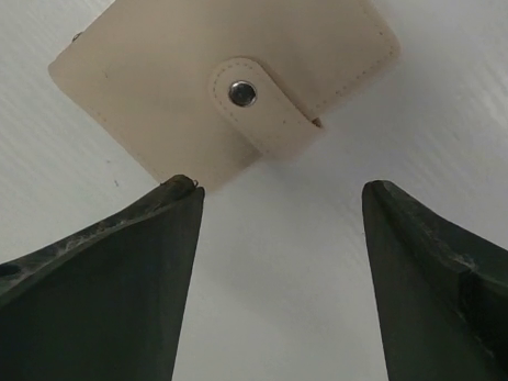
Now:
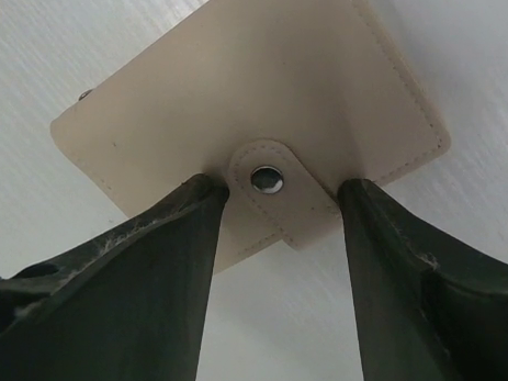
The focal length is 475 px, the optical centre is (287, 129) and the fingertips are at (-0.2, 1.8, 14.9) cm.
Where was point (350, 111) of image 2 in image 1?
[310, 24]
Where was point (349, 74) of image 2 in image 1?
out of view
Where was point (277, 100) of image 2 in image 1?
[246, 20]
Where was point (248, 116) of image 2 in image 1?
[221, 37]
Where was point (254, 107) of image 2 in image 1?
[225, 28]
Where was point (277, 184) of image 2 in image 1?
[251, 98]
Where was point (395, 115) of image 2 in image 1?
[348, 22]
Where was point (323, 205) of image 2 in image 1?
[294, 119]
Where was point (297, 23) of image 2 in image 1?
out of view
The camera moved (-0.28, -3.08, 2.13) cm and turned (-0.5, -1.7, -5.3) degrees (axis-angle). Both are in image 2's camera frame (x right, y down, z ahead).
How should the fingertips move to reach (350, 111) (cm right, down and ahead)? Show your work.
Same point in image 1: (310, 24)
Lens distortion: small
With the camera's turn undone = (310, 24) rotated by (0.5, 1.7, 5.3) degrees = (334, 23)
Disparity in y = 23 − 111 = -88 px
Pixels from centre = 23 − 129 = -106 px
Depth = (focal length × move down − pixels from centre × move ahead) ÷ disparity = (475 × (-3.08) − (-106) × 2.13) ÷ (-88) = (-1463 − (-225.78)) ÷ (-88) = -1237.22 ÷ (-88) = 14.1 cm
Right of the camera = (x − centre x) × depth ÷ focal length = (350 − 287) × 14.1 ÷ 475 = 1.9 cm
Down from the camera = (y − centre y) × depth ÷ focal length = (111 − 129) × 14.1 ÷ 475 = -0.5 cm
From the fingertips = (right, down, depth) − fingertips = (1.9, -0.5, 14.1) − (-0.2, 1.8, 14.9) = (2.1, -2.3, -0.8) cm
Would the fingertips close on that exact spot? no
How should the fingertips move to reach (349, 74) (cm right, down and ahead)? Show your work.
Same point in image 1: out of view, so can't triangulate
Estimated depth ≈ 13.6 cm
Right of the camera = (x − centre x) × depth ÷ focal length = (349 − 287) × 13.6 ÷ 475 = 1.8 cm
Down from the camera = (y − centre y) × depth ÷ focal length = (74 − 129) × 13.6 ÷ 475 = -1.6 cm
From the fingertips = (right, down, depth) − fingertips = (1.8, -1.6, 13.6) − (-0.2, 1.8, 14.9) = (2.0, -3.4, -1.3) cm
Would the fingertips close on that exact spot? no
